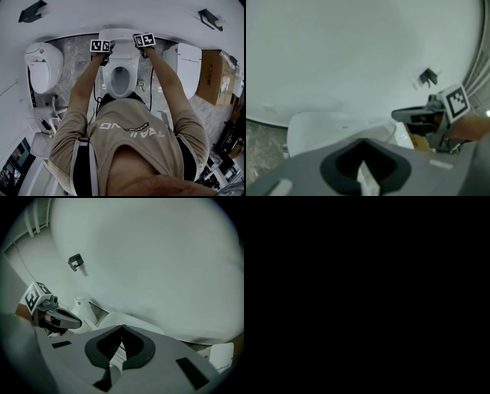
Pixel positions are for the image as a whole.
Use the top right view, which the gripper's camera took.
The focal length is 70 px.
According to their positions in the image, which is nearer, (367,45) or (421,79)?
(367,45)

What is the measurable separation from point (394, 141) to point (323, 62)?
0.857 metres

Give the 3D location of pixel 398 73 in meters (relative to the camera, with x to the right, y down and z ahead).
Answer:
(0.190, -0.150, 0.443)

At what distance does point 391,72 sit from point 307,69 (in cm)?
42.1

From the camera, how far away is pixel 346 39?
228 millimetres

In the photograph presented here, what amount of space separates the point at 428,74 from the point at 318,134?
75.4cm

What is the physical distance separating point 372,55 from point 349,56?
10.0cm

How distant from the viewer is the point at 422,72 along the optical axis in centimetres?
50.2

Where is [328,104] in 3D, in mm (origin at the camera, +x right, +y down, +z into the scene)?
(-252, 39, 446)

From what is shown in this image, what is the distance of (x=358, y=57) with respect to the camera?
29.9cm

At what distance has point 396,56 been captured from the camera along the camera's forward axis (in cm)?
34.7

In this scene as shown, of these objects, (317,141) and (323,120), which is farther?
(323,120)

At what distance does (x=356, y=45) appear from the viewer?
0.846ft

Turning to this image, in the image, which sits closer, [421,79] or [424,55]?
[424,55]

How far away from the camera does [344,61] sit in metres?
0.291

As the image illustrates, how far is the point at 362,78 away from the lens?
1.273 feet

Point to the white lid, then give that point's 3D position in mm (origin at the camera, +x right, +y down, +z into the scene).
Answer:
[332,128], at (-120, 103, 229)

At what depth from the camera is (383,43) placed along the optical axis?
0.923ft
